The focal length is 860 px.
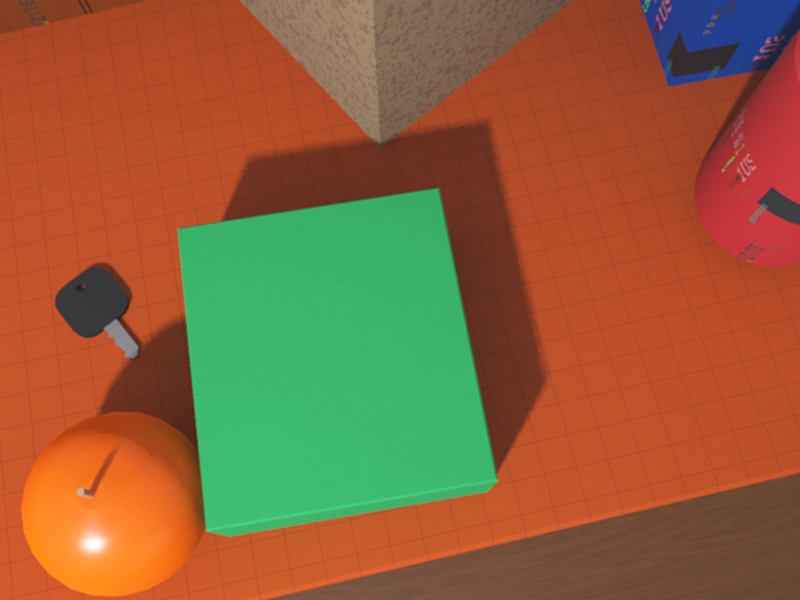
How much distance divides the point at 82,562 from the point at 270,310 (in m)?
0.111

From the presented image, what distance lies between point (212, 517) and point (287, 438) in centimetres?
3.8

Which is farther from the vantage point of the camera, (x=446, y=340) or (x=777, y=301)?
(x=777, y=301)

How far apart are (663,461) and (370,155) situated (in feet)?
0.619

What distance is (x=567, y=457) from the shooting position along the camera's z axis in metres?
0.359

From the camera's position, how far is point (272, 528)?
0.346 metres

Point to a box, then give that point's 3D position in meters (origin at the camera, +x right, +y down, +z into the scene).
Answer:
(331, 364), at (-0.026, 0.025, 0.325)

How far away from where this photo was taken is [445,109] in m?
0.409

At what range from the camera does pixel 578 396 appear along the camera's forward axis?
36.7cm

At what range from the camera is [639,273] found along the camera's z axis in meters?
0.384

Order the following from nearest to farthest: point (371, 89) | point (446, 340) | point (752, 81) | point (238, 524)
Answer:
point (238, 524) → point (446, 340) → point (371, 89) → point (752, 81)

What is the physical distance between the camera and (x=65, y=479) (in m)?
0.297

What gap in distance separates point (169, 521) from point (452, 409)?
109mm

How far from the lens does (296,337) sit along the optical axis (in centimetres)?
32.9

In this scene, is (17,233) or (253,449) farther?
(17,233)

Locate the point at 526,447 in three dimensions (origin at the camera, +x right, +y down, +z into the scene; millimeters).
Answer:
(53, 62, 360)

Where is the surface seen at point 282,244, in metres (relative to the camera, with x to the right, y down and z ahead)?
(-0.047, -0.022, 0.340)

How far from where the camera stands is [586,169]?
1.311ft
